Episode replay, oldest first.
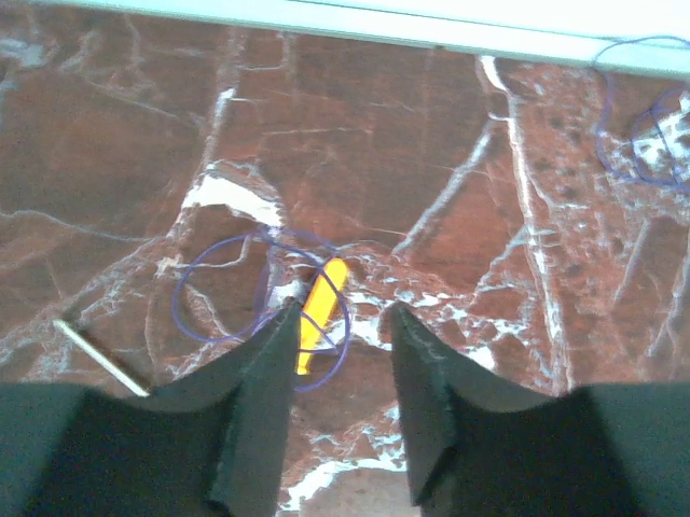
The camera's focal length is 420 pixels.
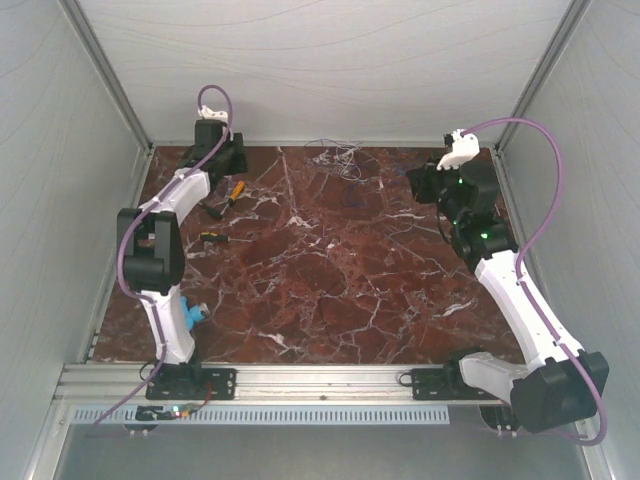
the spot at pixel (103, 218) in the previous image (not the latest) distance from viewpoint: 262 mm
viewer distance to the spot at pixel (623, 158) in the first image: 304 mm
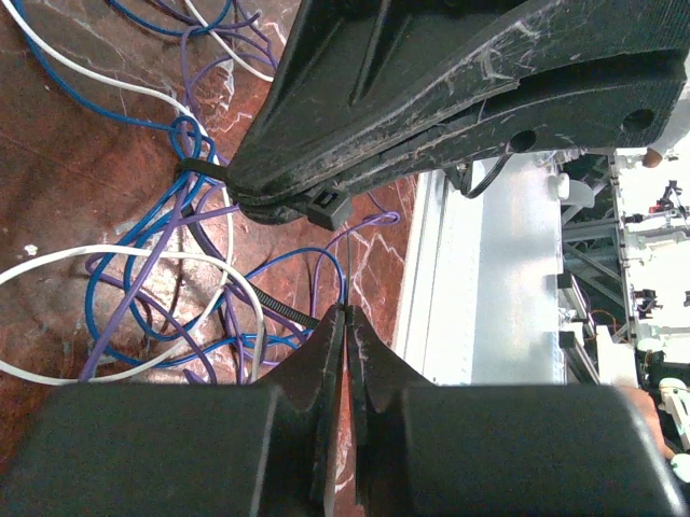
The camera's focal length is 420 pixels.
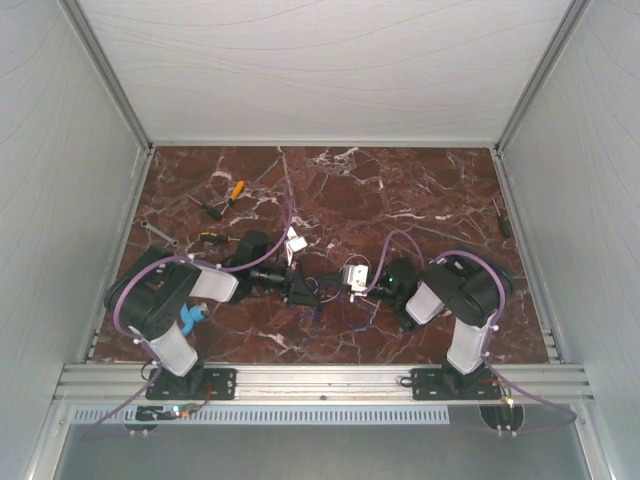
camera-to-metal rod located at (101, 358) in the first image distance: 248 mm
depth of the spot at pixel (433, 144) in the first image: 290 mm
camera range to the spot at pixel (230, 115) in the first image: 277 mm
